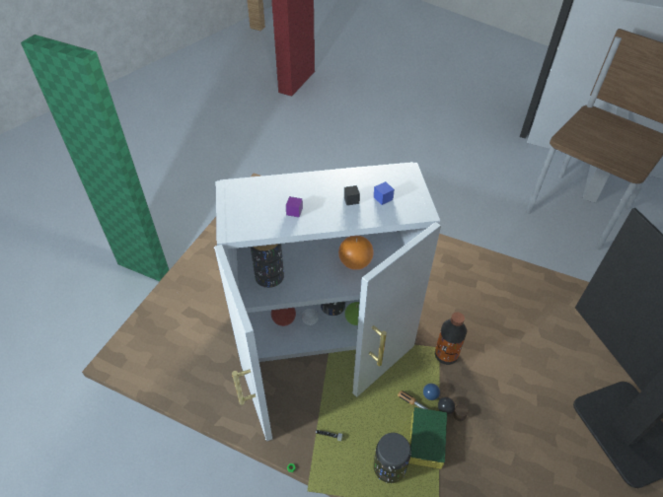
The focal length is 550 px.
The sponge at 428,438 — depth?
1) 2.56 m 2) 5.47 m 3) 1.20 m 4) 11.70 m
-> 3) 1.20 m
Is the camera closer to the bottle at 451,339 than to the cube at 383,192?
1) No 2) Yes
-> 1) No
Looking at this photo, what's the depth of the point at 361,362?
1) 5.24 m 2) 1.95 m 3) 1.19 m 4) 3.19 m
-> 3) 1.19 m
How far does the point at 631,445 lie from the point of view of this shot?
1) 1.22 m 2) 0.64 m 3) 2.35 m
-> 1) 1.22 m
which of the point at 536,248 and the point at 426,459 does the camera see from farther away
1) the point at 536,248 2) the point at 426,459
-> 1) the point at 536,248
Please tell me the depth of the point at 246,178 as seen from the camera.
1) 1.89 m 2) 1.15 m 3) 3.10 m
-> 2) 1.15 m
